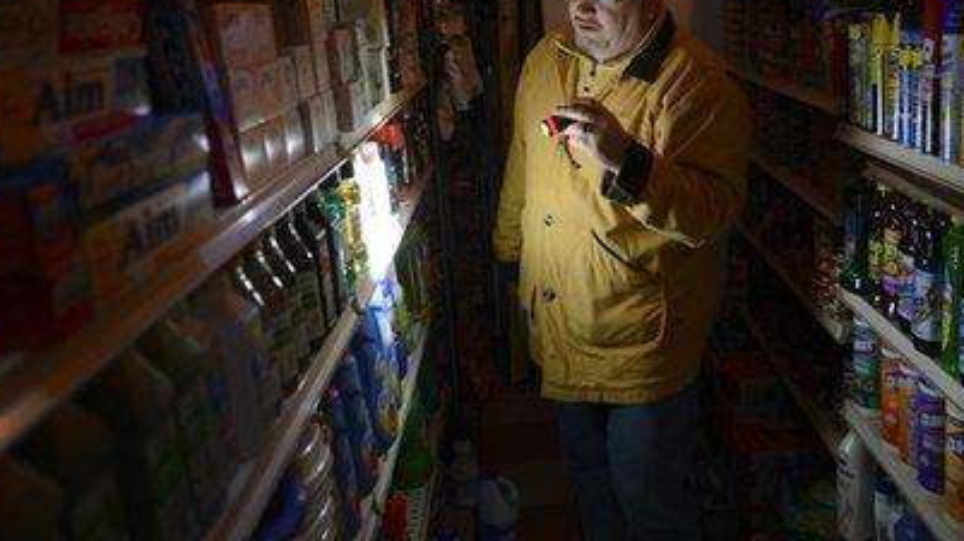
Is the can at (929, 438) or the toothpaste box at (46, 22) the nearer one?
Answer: The toothpaste box, by the look of it.
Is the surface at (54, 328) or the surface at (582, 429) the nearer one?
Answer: The surface at (54, 328), by the look of it.
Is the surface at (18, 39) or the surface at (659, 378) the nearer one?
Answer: The surface at (18, 39), by the look of it.
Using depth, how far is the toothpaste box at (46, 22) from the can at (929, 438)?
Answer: I get 4.7 feet.
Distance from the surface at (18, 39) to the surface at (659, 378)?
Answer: I'd say 4.6 feet.
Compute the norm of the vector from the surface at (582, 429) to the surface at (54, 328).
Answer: My estimate is 4.8 feet.
